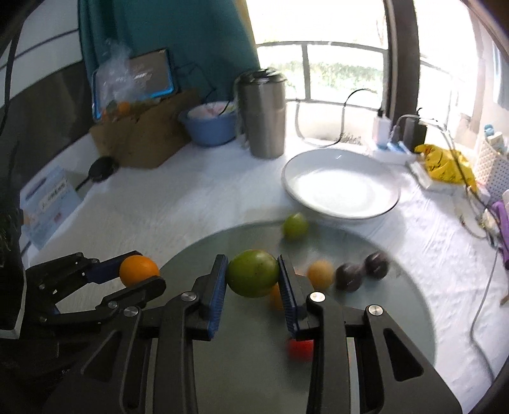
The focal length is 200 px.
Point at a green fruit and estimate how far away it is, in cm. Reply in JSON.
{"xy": [252, 273], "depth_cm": 10.4}
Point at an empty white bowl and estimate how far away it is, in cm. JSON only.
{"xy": [342, 188], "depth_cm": 27.3}
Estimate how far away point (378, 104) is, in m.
1.366
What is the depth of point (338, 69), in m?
1.293
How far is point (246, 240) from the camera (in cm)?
22.8
